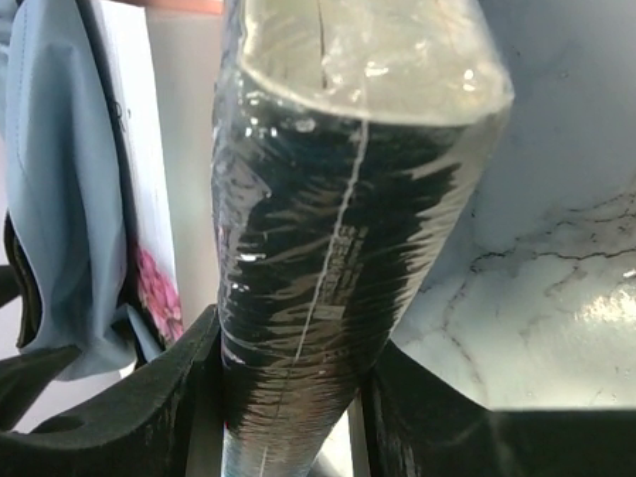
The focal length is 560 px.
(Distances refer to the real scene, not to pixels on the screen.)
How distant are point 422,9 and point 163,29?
0.667ft

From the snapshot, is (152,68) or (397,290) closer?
(397,290)

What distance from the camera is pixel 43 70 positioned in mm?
279

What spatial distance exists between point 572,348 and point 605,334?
0.040 feet

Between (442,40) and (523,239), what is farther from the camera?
(523,239)

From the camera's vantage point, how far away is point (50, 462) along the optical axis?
46 millimetres

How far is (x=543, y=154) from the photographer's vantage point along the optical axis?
0.500ft

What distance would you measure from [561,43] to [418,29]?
0.307 feet

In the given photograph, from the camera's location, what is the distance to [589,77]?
13.7 cm

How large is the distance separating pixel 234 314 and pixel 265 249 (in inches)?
0.85

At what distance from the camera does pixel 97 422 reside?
0.239 ft

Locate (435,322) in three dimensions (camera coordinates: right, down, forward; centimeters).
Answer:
(4.4, 3.1, 20.6)

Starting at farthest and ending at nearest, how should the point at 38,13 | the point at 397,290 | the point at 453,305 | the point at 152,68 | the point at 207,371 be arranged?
the point at 38,13 > the point at 152,68 > the point at 453,305 > the point at 207,371 > the point at 397,290

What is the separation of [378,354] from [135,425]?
4.5cm

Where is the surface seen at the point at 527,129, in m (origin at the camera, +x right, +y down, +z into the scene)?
(0.058, -0.030, 0.155)

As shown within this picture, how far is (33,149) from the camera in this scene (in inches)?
11.31

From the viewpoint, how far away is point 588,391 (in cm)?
16.0

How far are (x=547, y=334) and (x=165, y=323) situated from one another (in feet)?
0.768

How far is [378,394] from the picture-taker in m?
0.091

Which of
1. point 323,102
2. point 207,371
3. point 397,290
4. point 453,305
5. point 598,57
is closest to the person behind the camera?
point 323,102

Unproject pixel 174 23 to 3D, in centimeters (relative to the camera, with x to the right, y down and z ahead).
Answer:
(-6.3, -9.5, 24.5)

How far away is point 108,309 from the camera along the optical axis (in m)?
0.357
